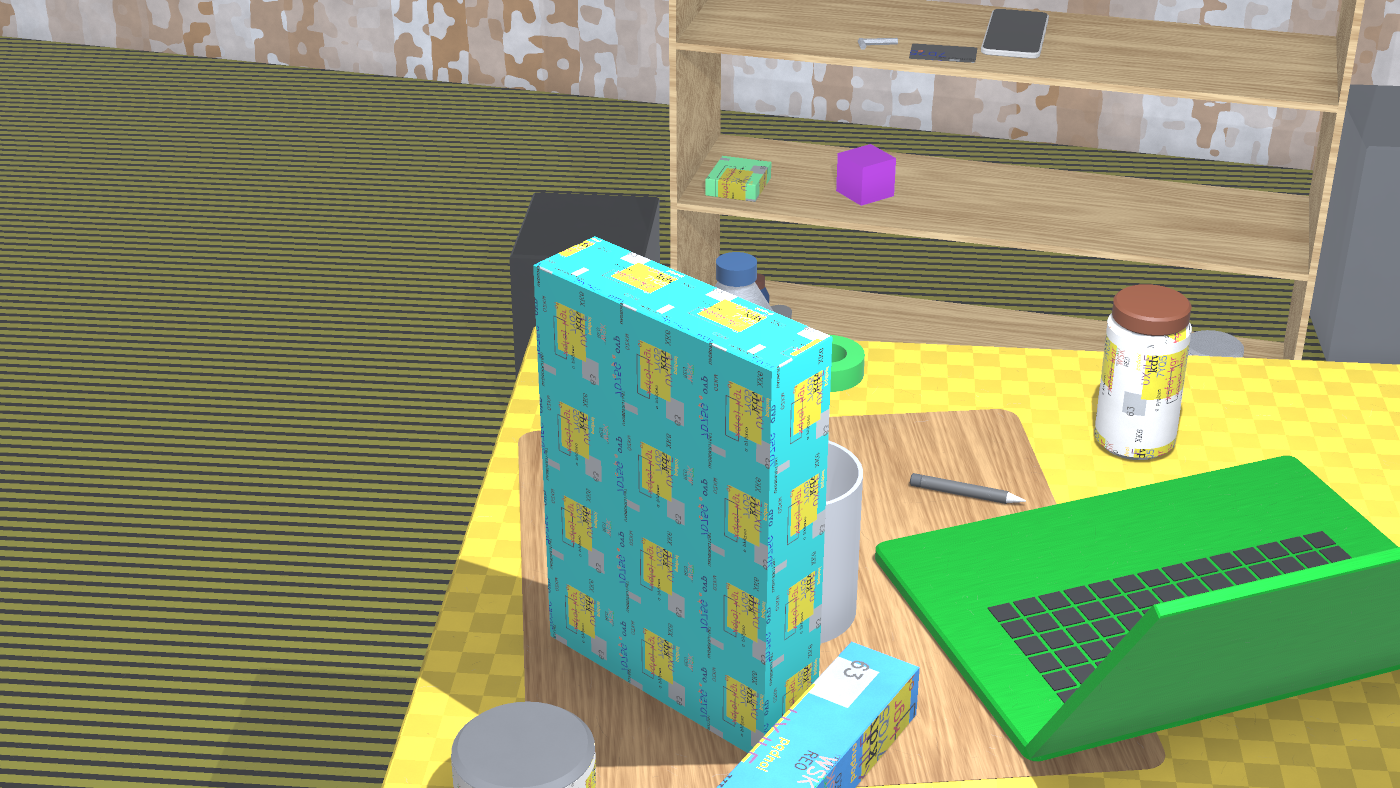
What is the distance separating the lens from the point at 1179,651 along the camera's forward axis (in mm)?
1111

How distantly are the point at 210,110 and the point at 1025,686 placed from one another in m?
3.363

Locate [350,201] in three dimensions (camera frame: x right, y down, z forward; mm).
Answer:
(-677, -373, 3909)

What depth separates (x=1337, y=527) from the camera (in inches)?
56.19

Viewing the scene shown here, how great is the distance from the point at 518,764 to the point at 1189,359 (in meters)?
0.742

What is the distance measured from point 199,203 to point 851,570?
2832mm

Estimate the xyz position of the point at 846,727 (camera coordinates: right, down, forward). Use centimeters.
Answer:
(8.7, 19.8, 119.8)

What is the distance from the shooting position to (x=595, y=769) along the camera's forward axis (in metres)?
1.201

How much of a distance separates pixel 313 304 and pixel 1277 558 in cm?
242.2

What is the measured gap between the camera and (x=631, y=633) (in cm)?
127.2

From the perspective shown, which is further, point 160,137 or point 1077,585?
point 160,137

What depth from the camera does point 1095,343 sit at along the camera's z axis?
115.34 inches

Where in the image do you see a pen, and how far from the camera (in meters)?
(963,489), 1.477 meters

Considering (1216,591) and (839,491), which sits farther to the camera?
(839,491)

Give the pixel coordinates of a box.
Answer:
(682, 485)

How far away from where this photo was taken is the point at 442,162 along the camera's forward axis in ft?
13.342

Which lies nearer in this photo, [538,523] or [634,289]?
[634,289]

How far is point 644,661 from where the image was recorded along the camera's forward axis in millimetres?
1274

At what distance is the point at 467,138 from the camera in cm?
417.0
